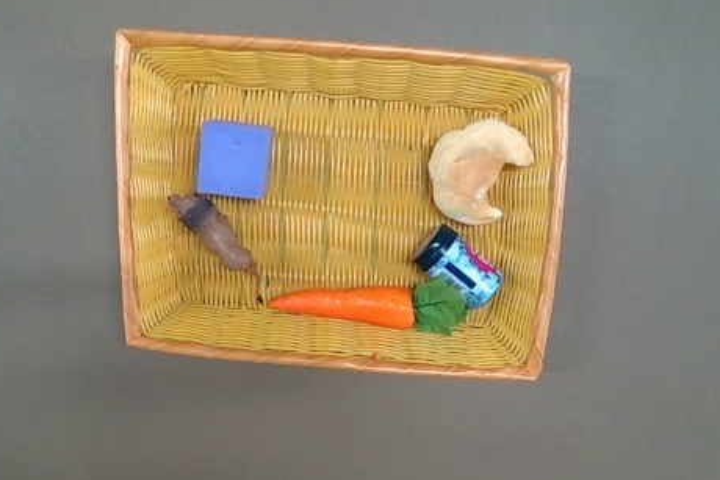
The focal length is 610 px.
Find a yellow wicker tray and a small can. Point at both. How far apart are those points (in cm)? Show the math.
Yellow wicker tray: pixel (357, 113), depth ≈ 58.2 cm
Small can: pixel (445, 257), depth ≈ 56.2 cm
Gap across the image ≈ 16.1 cm
Depth gap = 58.2 − 56.2 = 2.0 cm
Distance = √(gap across the image² + depth gap²) = √(16.1² + 2.0²) = 16.2 cm
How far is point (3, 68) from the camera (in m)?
0.587
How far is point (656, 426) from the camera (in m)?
0.634
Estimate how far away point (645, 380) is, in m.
0.625
